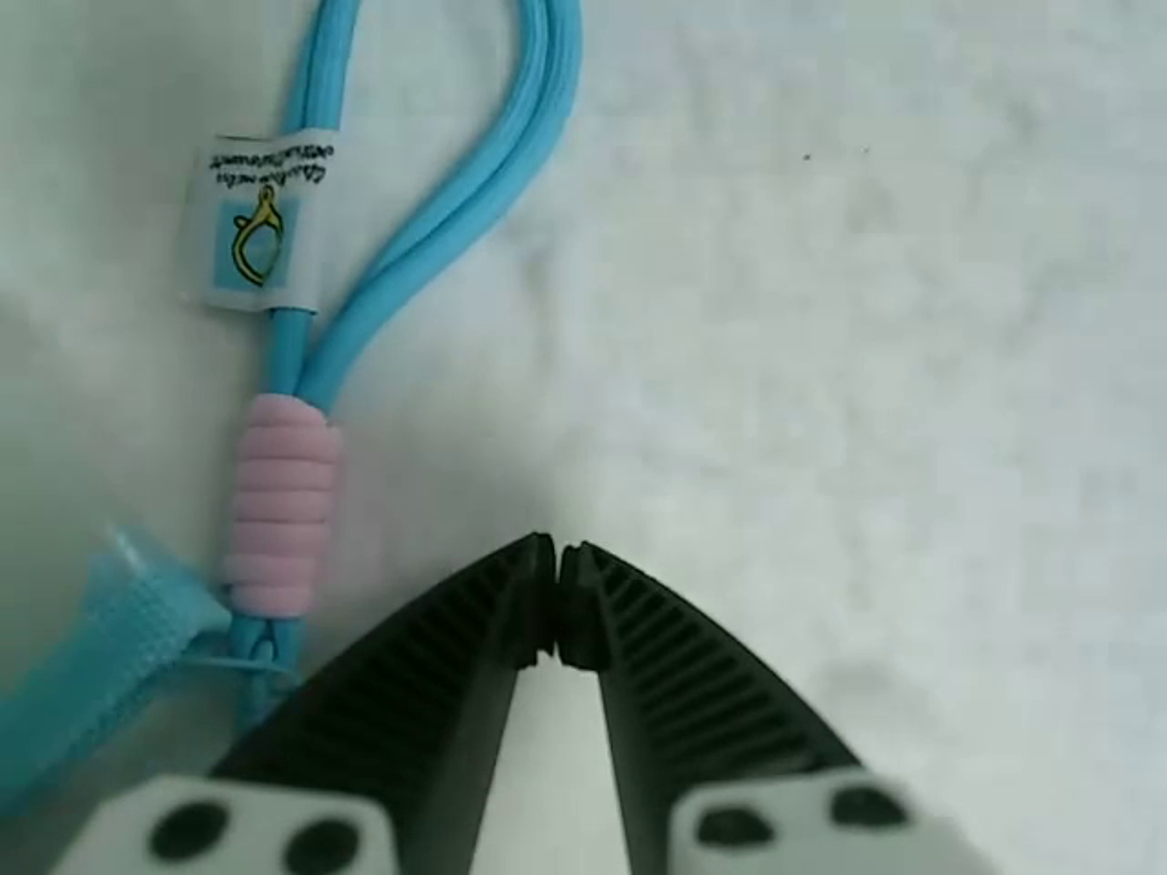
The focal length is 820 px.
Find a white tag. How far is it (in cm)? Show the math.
Pixel: (252, 250)
Edge pixels: (251, 310), (261, 141)
Size in pixels = sqrt((261 - 251)**2 + (310 - 141)**2) = 169 px
Real size ~ 3.5 cm
Distance from the camera = focal length * real size / size in pixels = 820 * 3.5 / 169 = 17.0 cm
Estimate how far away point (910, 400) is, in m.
0.17
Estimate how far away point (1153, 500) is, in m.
0.17
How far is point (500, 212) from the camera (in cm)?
16.6
